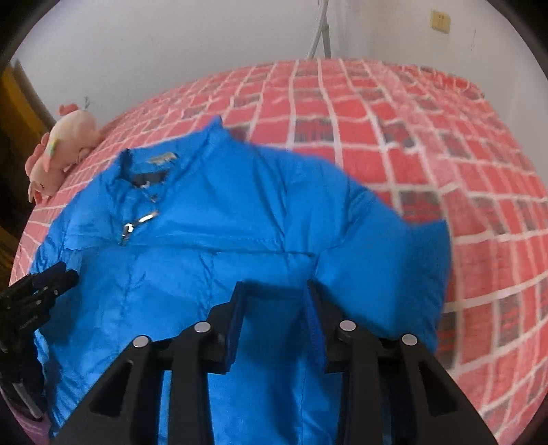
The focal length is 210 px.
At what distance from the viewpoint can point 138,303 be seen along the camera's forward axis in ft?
0.397

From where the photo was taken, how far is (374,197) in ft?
0.448

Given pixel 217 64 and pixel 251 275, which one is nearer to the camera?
pixel 251 275

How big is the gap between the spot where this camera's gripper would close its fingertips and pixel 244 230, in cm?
4.5

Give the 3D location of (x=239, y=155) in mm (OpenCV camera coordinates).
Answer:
(-30, -68, 173)

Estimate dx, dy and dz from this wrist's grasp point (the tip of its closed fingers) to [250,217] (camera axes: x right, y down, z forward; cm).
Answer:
(-1.7, -4.7, 1.4)

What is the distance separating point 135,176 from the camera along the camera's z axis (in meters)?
0.206

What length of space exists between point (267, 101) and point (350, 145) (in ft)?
0.474

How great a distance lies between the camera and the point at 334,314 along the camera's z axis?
0.283 ft

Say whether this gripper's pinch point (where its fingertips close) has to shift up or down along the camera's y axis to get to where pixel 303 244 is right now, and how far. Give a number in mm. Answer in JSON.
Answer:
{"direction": "up", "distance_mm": 30}

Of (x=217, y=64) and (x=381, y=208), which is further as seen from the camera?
(x=217, y=64)

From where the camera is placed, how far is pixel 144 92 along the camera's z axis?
0.700 metres

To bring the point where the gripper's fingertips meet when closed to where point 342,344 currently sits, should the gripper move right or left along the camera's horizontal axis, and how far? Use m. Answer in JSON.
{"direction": "right", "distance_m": 0.025}

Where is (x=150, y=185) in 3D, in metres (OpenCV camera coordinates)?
(-0.130, -0.050, 0.190)

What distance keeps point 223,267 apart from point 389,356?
0.342 feet

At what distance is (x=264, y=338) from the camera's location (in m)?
0.103

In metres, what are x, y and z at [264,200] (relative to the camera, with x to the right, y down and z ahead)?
(-0.006, -0.023, 0.147)

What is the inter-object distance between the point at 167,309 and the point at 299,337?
0.086 meters

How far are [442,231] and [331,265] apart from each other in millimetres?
73

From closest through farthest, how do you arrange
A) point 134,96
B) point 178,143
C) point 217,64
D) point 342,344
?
1. point 342,344
2. point 178,143
3. point 217,64
4. point 134,96

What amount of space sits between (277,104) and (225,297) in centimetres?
24.1

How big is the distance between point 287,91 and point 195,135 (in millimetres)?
148

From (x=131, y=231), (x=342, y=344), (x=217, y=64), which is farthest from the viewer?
(x=217, y=64)

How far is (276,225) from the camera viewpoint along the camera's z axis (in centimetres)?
13.8

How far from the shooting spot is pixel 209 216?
0.495ft

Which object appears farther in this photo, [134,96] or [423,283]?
[134,96]

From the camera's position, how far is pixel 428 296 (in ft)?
0.282
